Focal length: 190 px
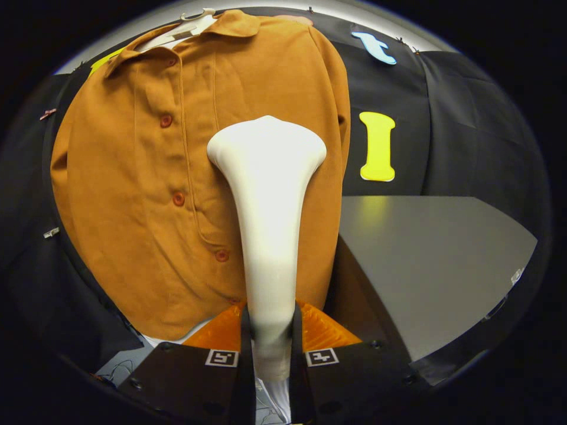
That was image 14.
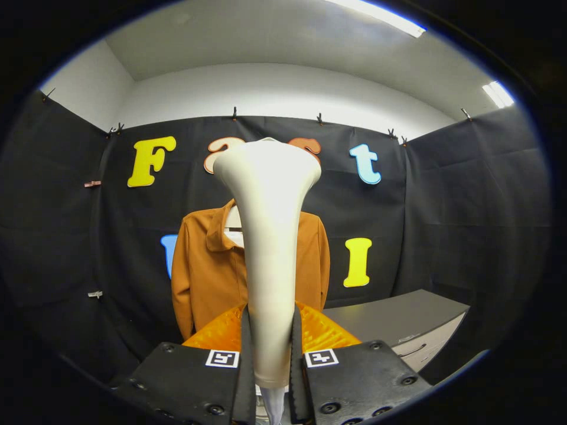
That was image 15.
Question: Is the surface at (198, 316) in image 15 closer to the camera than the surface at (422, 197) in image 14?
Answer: No.

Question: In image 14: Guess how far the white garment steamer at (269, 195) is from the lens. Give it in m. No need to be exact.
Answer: 0.12 m.

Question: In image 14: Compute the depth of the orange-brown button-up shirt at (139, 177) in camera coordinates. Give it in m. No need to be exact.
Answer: 0.17 m.

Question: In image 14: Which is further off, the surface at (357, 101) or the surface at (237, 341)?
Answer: The surface at (357, 101).

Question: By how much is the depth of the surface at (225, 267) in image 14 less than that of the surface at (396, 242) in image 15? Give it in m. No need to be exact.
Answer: 0.86 m.

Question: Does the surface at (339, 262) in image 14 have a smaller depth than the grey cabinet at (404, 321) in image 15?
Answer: Yes.

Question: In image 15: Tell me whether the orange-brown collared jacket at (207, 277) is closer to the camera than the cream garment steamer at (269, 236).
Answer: No.

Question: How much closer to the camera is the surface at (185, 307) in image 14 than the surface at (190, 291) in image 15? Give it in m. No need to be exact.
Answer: 0.22 m.

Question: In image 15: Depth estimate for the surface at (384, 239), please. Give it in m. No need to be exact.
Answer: 1.05 m.

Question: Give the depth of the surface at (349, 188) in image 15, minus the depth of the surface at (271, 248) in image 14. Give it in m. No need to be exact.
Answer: 0.92 m.

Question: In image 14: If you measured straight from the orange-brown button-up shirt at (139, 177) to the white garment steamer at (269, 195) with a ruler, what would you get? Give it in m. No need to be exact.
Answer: 0.16 m.

